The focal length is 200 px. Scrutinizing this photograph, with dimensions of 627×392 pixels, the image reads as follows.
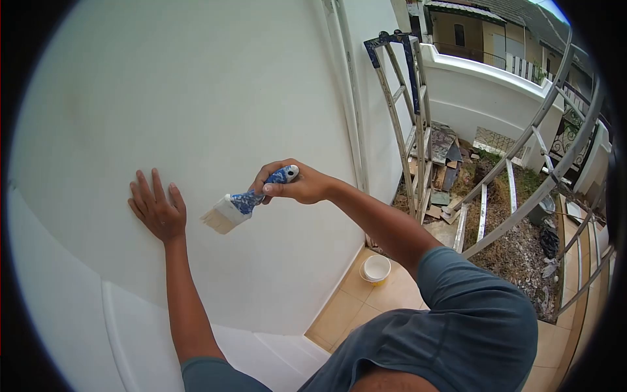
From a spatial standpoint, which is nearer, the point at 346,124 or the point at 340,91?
the point at 340,91

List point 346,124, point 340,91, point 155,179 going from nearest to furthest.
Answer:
1. point 155,179
2. point 340,91
3. point 346,124

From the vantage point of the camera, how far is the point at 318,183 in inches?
12.45

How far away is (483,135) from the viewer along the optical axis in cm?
294.3

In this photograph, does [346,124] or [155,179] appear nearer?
[155,179]

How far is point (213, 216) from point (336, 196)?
0.227 m

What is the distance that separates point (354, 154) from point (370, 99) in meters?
0.323

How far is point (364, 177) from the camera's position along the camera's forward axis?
3.421ft

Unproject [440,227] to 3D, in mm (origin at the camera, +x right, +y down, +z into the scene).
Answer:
(1157, 250, 1587)

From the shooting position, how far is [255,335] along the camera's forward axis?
0.709m

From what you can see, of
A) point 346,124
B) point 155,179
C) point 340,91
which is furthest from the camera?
point 346,124

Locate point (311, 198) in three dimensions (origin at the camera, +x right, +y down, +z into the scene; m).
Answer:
(-0.005, -0.002, 0.316)

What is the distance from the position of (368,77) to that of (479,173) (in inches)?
60.62

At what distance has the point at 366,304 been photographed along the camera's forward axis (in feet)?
4.397

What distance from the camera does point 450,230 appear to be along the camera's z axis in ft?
4.954

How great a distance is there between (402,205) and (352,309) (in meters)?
1.114

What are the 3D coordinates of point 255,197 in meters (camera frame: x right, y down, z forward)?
(-0.099, -0.003, 0.326)

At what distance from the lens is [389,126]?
130.4 cm

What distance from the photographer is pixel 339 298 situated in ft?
4.455

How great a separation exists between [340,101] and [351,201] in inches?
21.29

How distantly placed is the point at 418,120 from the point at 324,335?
4.930 feet

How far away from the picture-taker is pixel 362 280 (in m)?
1.376
